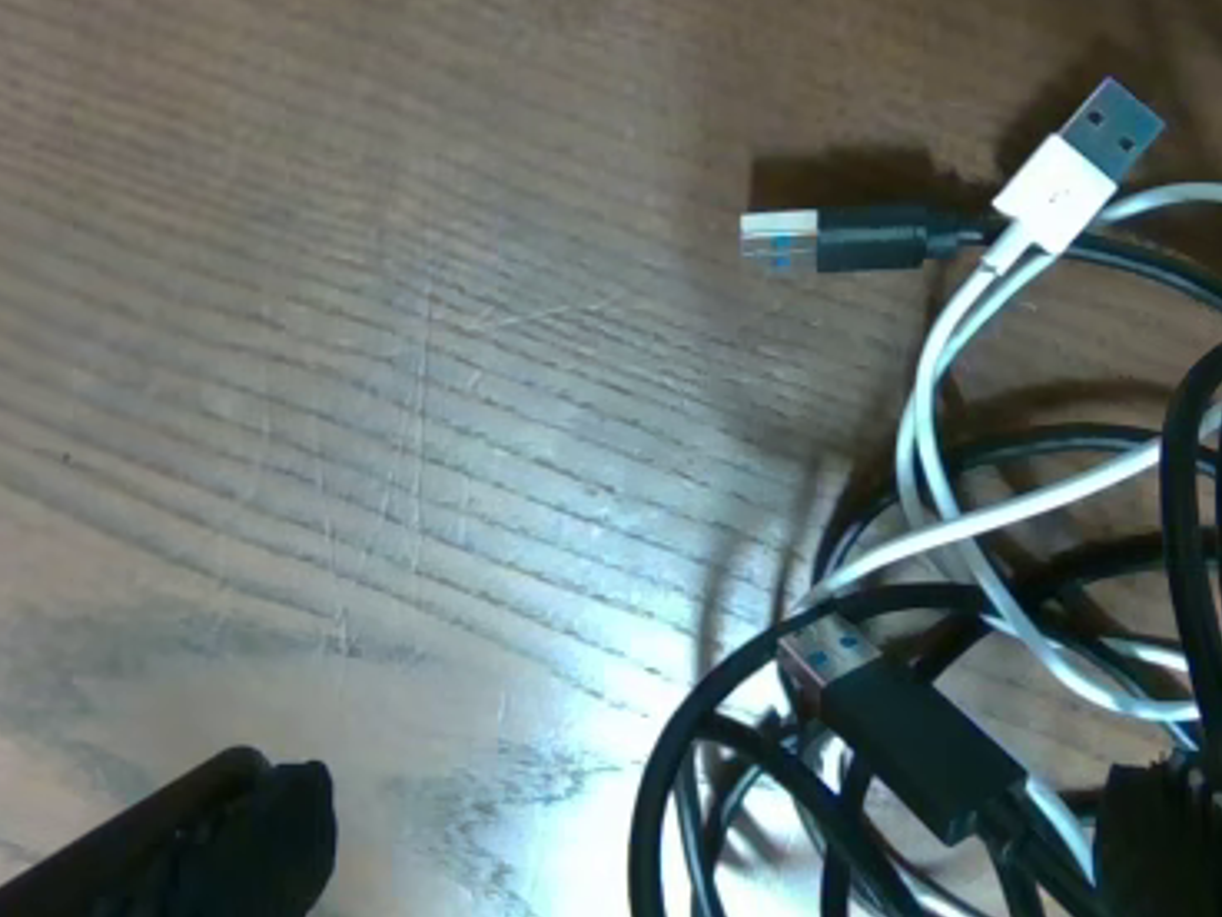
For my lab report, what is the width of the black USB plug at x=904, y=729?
1.4 cm.
